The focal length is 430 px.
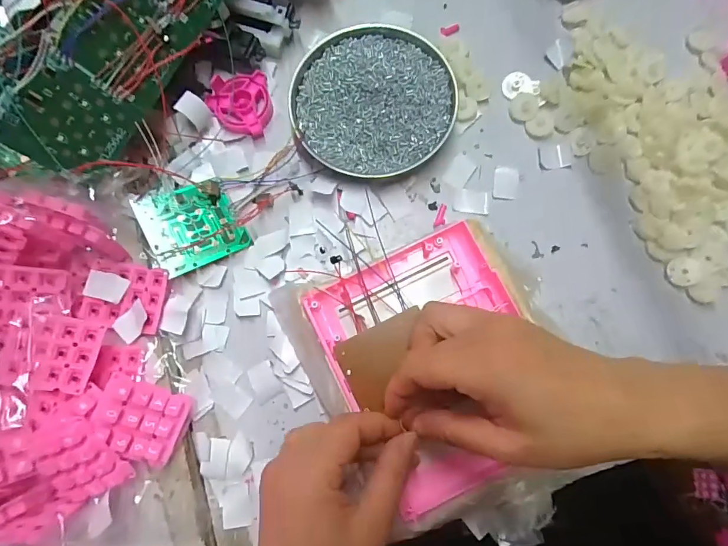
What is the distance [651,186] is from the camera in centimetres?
35.1

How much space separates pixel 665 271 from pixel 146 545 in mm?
441

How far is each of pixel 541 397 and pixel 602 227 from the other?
0.205 metres

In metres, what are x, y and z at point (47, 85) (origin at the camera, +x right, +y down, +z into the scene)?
(-0.212, -0.125, 0.287)

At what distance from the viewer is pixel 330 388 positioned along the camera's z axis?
0.992 feet

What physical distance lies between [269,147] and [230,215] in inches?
2.74

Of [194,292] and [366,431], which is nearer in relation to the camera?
[366,431]

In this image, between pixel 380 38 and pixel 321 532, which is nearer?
pixel 321 532

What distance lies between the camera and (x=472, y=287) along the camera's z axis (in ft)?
1.025

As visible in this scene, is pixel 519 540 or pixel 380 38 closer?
pixel 519 540

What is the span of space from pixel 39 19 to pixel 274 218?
19.6 centimetres

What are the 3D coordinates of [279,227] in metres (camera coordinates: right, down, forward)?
(-0.071, -0.038, 0.359)

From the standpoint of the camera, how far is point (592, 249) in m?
0.351

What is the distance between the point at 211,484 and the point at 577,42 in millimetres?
473

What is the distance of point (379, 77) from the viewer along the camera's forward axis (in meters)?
0.355

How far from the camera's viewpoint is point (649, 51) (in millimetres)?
367

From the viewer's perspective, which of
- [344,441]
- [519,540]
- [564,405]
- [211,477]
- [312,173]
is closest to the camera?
[564,405]

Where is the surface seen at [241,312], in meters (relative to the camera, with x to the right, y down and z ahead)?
(-0.099, 0.032, 0.347)

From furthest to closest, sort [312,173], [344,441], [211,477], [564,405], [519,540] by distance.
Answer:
[312,173]
[211,477]
[519,540]
[344,441]
[564,405]

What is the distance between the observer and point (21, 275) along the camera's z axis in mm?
300

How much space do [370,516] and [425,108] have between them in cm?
29.4

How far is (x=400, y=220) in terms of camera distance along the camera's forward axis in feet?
1.178

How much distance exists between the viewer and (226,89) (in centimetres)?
36.6
